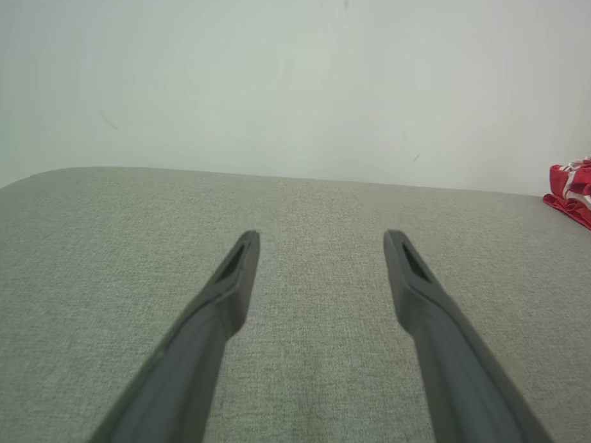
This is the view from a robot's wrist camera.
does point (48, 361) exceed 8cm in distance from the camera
yes
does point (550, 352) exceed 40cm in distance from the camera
no
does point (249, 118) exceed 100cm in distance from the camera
no
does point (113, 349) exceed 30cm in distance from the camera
no
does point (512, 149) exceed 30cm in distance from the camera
yes
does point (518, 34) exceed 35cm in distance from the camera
yes
